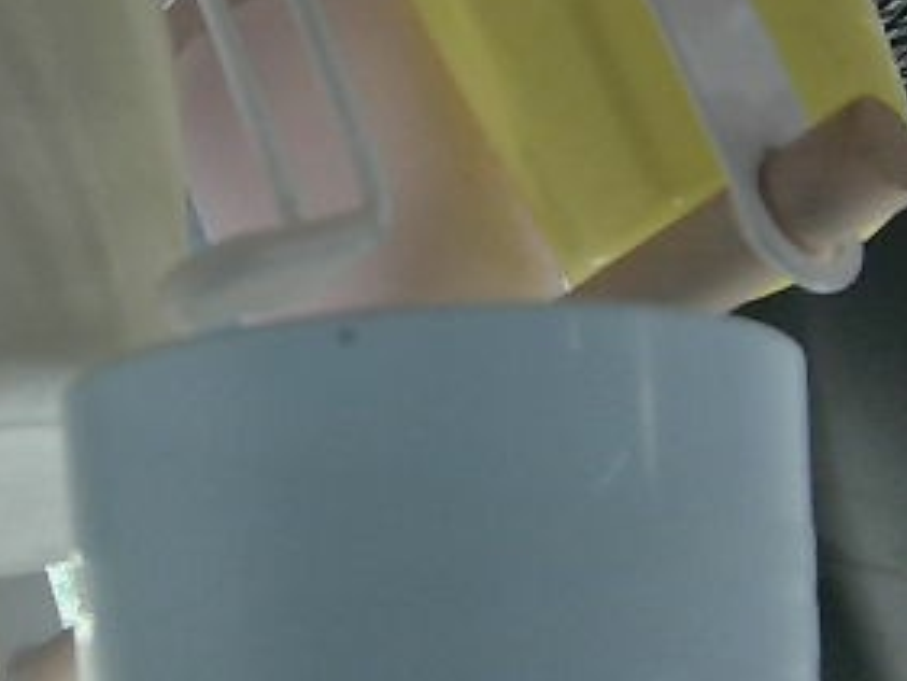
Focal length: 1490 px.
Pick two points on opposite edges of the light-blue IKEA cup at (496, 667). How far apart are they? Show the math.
Actual span ≈ 6.4 cm
Endpoints: (93, 680), (816, 657)
Apparent span = √((816 − 93)² + (680 − 657)²) = 723 px
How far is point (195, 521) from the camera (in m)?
0.121
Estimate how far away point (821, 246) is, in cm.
17.3
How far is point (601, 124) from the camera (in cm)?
21.8
